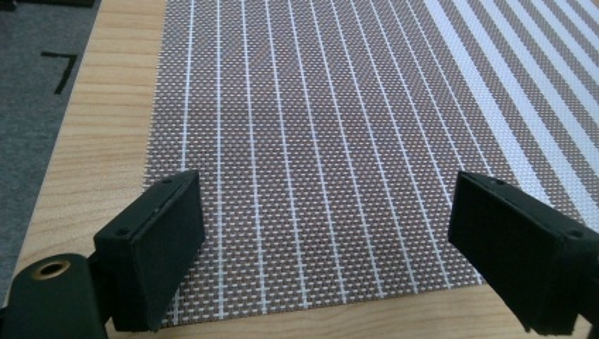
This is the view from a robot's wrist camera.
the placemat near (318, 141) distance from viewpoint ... 13 cm
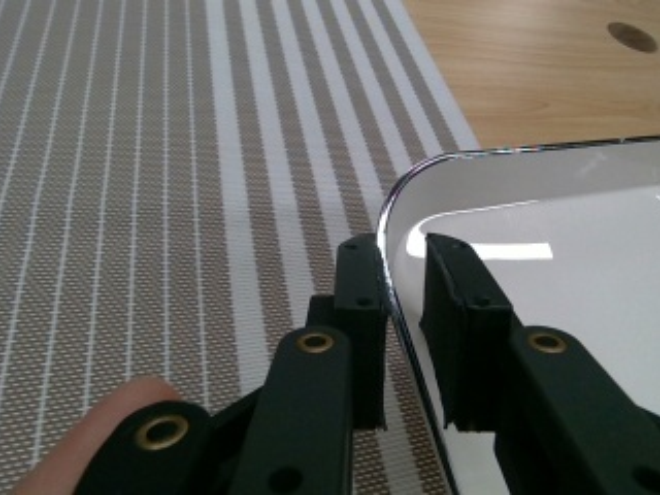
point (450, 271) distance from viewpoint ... 9 cm
